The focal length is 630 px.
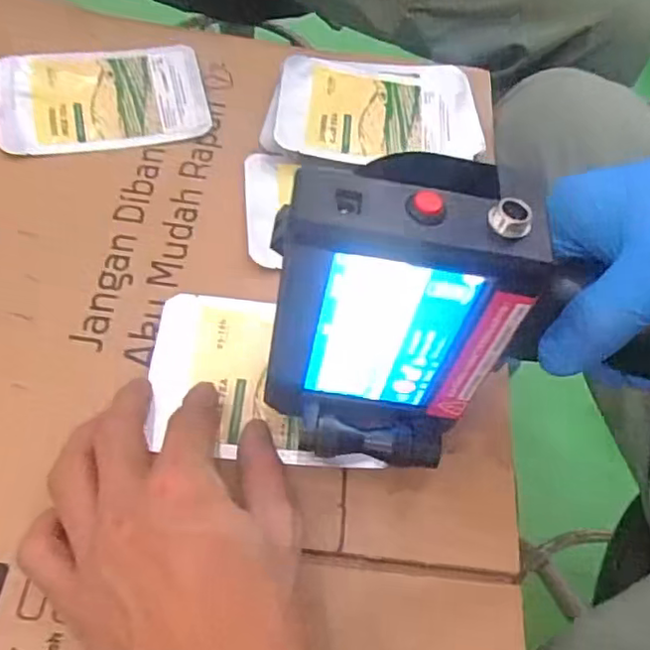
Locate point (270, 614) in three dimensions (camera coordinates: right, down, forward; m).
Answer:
(-0.019, 0.102, 0.227)

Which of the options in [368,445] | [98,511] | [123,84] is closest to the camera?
[98,511]

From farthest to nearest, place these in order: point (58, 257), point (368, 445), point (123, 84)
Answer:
point (123, 84) → point (58, 257) → point (368, 445)

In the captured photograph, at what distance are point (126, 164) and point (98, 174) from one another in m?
0.018

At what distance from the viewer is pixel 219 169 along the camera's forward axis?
40.6 cm

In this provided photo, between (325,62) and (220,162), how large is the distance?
0.108m

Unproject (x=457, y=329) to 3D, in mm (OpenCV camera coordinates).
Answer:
(52, 2, 243)

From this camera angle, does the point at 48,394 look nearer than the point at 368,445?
No

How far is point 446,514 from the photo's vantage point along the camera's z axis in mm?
313

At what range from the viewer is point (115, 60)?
0.438 m

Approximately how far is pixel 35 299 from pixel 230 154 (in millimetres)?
150

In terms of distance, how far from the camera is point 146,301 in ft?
1.155

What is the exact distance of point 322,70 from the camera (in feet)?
1.424

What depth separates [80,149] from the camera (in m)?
0.400

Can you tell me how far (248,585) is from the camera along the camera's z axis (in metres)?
0.229

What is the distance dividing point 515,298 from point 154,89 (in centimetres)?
31.5

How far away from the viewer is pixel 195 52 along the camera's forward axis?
447mm

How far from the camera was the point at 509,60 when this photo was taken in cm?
50.2

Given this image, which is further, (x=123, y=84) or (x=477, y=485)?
(x=123, y=84)

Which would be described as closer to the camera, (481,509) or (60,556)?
(60,556)

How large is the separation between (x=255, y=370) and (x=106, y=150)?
7.15 inches

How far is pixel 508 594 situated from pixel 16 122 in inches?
15.26

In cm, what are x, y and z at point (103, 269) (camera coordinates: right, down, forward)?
(-12.4, -3.1, 36.0)
